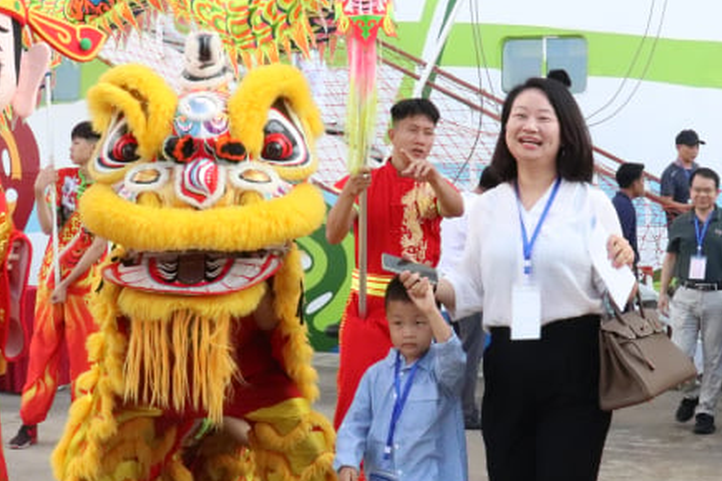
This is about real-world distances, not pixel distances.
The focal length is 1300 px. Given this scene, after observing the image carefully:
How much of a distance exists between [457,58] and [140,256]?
7.45m

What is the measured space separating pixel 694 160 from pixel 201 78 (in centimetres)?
569

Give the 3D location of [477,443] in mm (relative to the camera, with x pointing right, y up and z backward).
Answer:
(728, -1266, -8143)

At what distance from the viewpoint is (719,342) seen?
26.6 ft

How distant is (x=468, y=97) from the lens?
11.6 m

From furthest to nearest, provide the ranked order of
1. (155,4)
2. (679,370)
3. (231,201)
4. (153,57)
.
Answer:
(153,57), (155,4), (231,201), (679,370)

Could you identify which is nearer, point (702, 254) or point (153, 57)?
point (702, 254)

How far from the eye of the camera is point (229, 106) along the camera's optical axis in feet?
14.8

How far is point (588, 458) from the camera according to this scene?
368 cm

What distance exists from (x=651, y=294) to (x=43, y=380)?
15.9ft

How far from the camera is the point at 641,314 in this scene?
3822 mm

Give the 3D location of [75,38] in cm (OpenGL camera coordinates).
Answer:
(-100, 71, -457)

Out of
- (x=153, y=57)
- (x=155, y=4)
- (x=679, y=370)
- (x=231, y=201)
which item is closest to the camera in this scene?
(x=679, y=370)

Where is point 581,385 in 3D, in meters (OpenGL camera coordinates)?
(0.63, -0.41, -3.68)

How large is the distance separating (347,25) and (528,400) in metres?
2.15

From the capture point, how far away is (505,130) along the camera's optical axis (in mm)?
3815

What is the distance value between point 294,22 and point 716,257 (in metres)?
3.19

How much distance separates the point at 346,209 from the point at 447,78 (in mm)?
6637

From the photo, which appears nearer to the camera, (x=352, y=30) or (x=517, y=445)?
(x=517, y=445)

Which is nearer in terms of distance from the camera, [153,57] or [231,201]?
[231,201]

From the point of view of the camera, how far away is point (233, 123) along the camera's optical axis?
14.7ft

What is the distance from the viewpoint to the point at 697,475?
6.96m

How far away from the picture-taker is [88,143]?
6.77 metres
